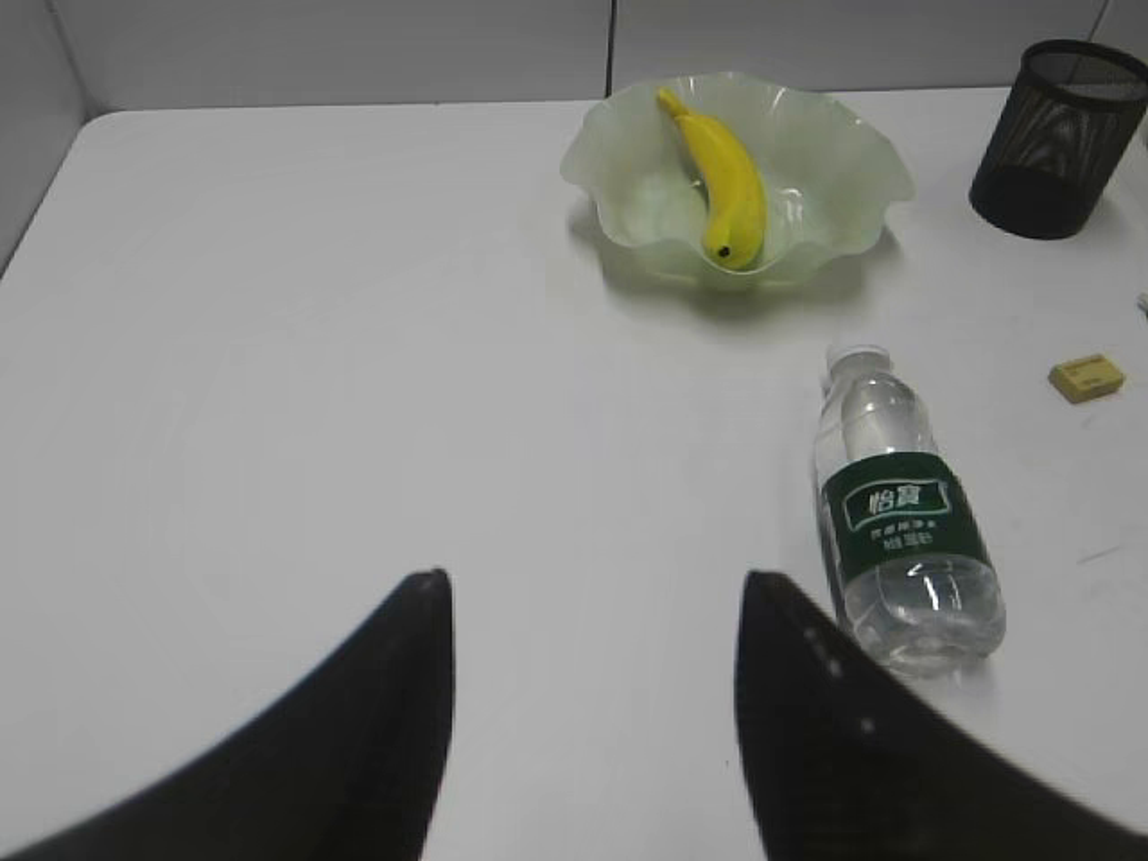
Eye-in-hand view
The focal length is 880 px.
Identify the banana and give its position relative to the camera as x, y, z in centimeters, using the axes x right, y up, z backward.
(9.2, 9.6, -49.8)
Relative to the camera, what is the 3D location of the yellow eraser? Give three values in centimeters along the axes x right, y up, z backward.
(28.1, 1.1, -48.6)
Please provide the camera-relative position of the bottle as an (x, y, z) triple in centimeters, using the convention x right, y up, z backward.
(13.7, -7.0, -35.4)
